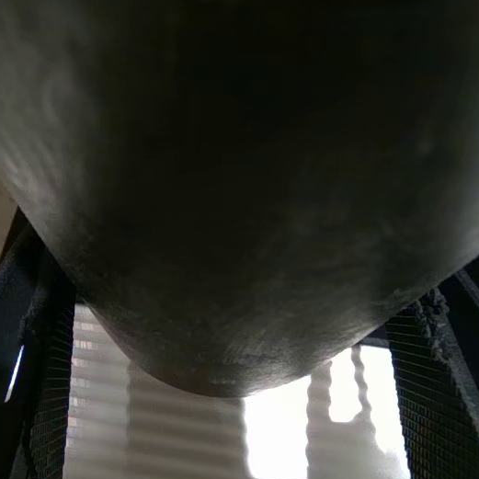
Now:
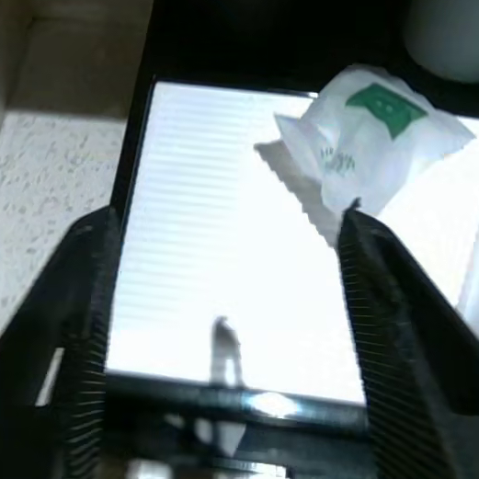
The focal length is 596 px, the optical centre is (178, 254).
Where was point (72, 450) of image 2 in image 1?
on the gripper
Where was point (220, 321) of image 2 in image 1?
out of view
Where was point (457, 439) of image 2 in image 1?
on the gripper
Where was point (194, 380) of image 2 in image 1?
out of view
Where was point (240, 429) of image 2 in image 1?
out of view
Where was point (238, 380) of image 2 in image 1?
out of view
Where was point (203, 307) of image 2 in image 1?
out of view
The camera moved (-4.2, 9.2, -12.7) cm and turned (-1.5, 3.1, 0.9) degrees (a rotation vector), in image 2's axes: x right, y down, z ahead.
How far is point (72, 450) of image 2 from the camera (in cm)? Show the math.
Same point in image 1: it moves with the camera, so can't triangulate
Estimated depth ≈ 8.2 cm
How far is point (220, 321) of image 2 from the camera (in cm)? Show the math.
Same point in image 1: out of view, so can't triangulate
Estimated depth ≈ 23.6 cm
